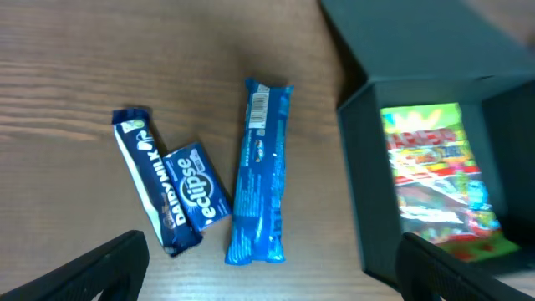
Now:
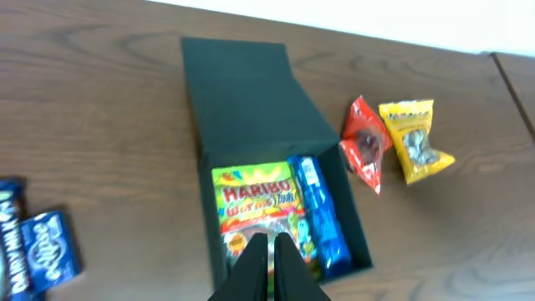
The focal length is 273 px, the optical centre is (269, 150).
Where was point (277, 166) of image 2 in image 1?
[436, 110]
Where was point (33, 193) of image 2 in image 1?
[163, 124]
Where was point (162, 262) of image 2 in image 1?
[302, 215]
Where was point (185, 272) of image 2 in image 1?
[328, 230]
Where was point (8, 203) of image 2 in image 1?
[145, 132]
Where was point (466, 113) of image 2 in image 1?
out of view
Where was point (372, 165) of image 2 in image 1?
out of view
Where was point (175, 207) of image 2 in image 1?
[314, 153]
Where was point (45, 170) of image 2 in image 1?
[175, 99]
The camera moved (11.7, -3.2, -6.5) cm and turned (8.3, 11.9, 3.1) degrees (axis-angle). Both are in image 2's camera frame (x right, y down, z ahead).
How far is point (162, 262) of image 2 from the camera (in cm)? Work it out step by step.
In image 1: (302, 215)
Lens distortion: small
Corrected for the turn = (302, 215) rotated by (-8.3, -11.9, -3.1) degrees = (250, 258)
Shift in x = 250 − 162 = 88 px
Pixels from centre = 250 − 269 = -19 px
Depth = (focal length × move right − pixels from centre × move ahead) / shift = (273 × 11.7 − (-19) × (-6.5)) / 88 = (3194.1 − 123.5) / 88 = 3070.6 / 88 = 34.9 cm
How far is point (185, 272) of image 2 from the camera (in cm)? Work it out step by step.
In image 1: (328, 230)
Lens distortion: small
Corrected for the turn = (328, 230) rotated by (-8.3, -11.9, -3.1) degrees = (277, 271)
Shift in x = 277 − 185 = 92 px
Pixels from centre = 277 − 269 = 8 px
Depth = (focal length × move right − pixels from centre × move ahead) / shift = (273 × 11.7 − 8 × (-6.5)) / 92 = (3194.1 − (-52)) / 92 = 3246.1 / 92 = 35.3 cm
